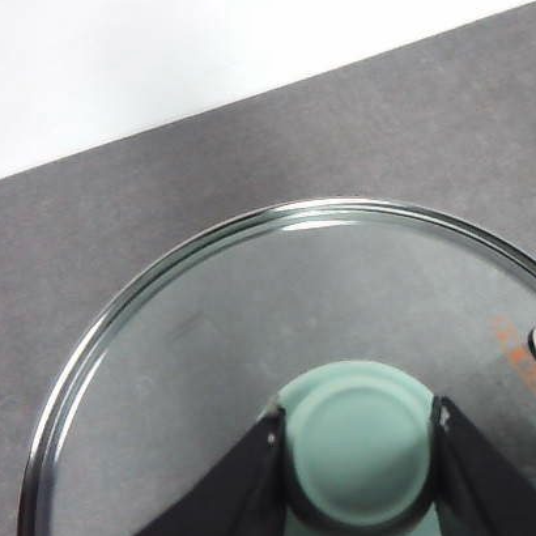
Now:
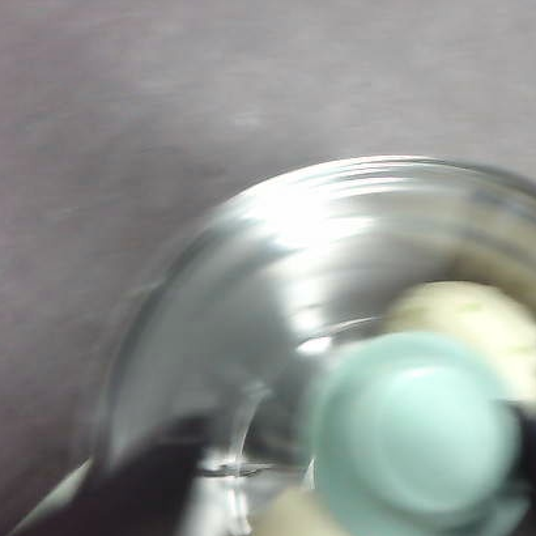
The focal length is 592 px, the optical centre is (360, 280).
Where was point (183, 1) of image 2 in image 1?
out of view
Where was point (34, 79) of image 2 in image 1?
[532, 168]
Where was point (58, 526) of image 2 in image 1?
on the gripper
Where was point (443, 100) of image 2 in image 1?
out of view
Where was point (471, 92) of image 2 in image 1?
out of view
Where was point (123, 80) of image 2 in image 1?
out of view
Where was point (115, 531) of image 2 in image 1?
on the gripper
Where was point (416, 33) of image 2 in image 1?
out of view
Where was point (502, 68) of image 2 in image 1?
out of view
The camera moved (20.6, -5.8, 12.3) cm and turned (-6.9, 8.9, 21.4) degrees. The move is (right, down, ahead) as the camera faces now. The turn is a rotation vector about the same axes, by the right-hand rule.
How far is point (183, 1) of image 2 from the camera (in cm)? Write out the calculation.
In image 1: out of view, so can't triangulate
Depth ~ 37.4 cm
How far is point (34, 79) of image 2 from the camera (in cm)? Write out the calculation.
In image 1: (532, 168)
Lens distortion: small
Corrected for the turn = (532, 168) rotated by (6.9, -8.9, -21.4) degrees = (376, 58)
Shift in x = 376 - 34 = 342 px
Pixels from centre = 376 - 360 = 16 px
Depth = (focal length * move right - pixels from centre * move ahead) / shift = (592 * 20.6 - 16 * 12.3) / 342 = (12195.2 - 196.8) / 342 = 11998.4 / 342 = 35.1 cm
